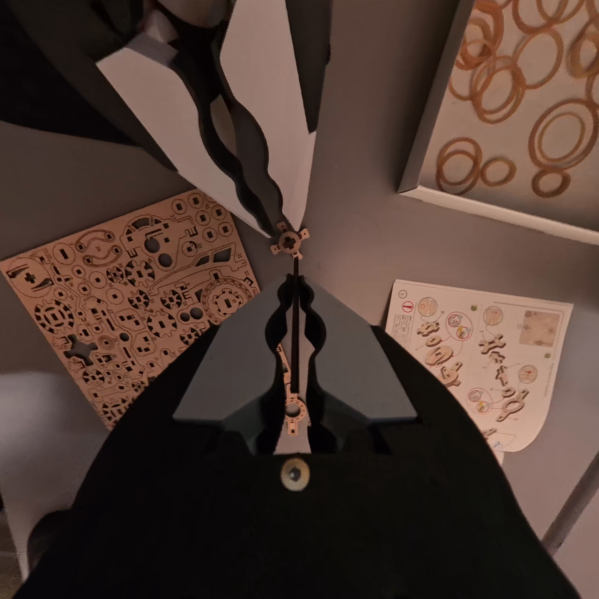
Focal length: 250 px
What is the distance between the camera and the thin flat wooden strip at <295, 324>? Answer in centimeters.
12 centimeters

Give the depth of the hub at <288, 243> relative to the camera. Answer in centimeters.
18 centimeters

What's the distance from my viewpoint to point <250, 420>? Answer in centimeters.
7 centimeters

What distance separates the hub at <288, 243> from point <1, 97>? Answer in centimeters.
18 centimeters

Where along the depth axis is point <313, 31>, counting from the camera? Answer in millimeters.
78 millimeters

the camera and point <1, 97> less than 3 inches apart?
no

